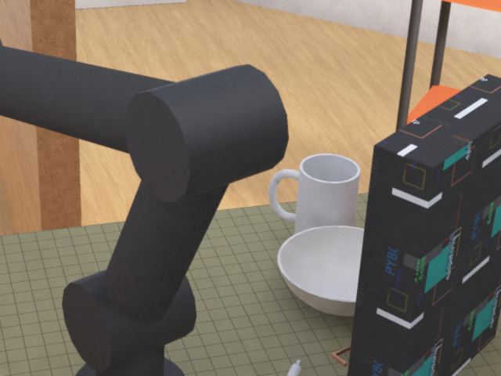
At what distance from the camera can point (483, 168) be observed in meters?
1.018

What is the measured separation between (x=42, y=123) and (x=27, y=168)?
1.274m

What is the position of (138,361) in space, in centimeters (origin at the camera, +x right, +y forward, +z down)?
(-10.0, 101.8, 15.5)

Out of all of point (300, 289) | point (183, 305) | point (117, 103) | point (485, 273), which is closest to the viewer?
point (117, 103)

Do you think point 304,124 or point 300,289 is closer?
point 300,289

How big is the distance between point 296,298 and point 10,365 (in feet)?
1.049

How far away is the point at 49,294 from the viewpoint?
124.2 cm

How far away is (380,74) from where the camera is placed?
368.4cm

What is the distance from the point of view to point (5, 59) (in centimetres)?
101.4

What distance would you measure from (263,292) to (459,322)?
0.246 metres

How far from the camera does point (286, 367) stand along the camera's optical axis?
1154 millimetres

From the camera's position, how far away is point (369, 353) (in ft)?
3.461

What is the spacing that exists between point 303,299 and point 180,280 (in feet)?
0.926

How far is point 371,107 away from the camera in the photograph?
346.3 centimetres

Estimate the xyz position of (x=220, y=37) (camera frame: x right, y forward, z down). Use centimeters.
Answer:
(-10.3, 388.6, -51.4)

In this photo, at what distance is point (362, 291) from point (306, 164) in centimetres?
32.8

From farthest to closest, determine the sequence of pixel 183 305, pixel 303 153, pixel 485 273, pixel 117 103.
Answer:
pixel 303 153 > pixel 485 273 > pixel 183 305 > pixel 117 103

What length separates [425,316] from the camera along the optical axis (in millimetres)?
1032

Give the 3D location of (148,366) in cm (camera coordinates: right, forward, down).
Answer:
(-9.2, 102.5, 16.0)

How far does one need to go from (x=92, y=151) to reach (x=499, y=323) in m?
2.040

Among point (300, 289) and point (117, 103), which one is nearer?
point (117, 103)

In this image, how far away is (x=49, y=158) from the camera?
2.013 meters
